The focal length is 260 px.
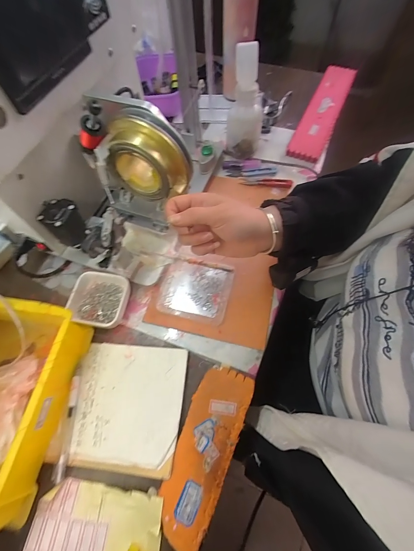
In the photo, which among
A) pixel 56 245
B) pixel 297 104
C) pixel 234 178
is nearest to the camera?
pixel 56 245

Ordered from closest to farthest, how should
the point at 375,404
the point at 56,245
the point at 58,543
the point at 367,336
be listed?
the point at 375,404 → the point at 367,336 → the point at 58,543 → the point at 56,245

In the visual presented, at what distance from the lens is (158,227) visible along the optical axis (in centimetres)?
44.6

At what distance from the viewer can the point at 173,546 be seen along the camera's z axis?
0.284 m

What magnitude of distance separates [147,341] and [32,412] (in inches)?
6.09

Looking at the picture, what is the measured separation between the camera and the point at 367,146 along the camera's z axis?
5.982ft

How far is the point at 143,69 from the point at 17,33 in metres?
0.486

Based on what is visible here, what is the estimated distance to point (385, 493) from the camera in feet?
0.509

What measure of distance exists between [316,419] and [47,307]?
35.0cm

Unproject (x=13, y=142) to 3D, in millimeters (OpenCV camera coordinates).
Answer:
(-206, -141, 276)

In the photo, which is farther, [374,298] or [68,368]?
[68,368]

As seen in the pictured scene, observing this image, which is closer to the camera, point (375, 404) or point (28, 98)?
point (375, 404)

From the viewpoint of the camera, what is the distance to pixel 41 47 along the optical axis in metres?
0.267

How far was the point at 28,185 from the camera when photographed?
1.137 ft

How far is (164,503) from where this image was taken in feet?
0.960

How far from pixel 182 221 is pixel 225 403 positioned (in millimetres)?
238

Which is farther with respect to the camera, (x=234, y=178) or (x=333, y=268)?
(x=234, y=178)

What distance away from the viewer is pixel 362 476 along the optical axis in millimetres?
168

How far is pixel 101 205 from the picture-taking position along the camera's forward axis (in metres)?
0.458

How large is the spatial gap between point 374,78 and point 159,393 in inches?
82.58

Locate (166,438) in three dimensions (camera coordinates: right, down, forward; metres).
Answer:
(-0.050, 0.202, 0.319)

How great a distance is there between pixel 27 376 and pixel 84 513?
0.576ft

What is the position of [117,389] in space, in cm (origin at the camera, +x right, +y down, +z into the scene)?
(-12.2, 15.6, 35.4)
